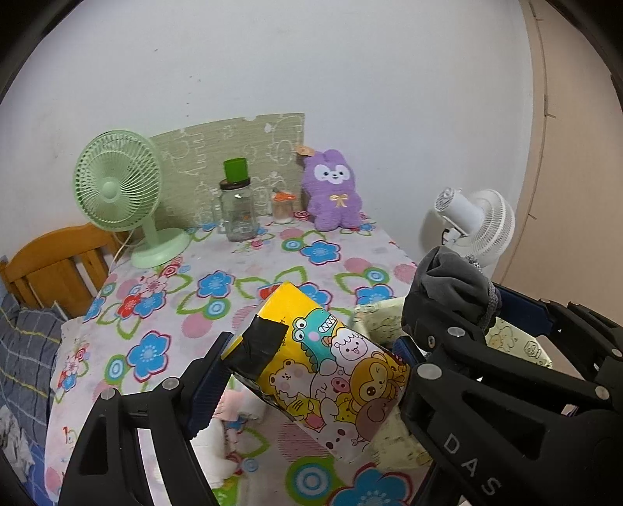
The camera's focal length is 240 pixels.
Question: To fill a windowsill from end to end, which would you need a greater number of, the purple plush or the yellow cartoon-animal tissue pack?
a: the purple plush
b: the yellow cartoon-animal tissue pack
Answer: b

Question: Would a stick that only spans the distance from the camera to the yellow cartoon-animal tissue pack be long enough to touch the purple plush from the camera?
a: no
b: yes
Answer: a

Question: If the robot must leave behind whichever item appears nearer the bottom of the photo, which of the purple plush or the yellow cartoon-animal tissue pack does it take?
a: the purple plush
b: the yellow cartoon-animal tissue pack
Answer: a

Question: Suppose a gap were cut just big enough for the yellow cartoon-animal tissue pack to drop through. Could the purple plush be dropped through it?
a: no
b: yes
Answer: a

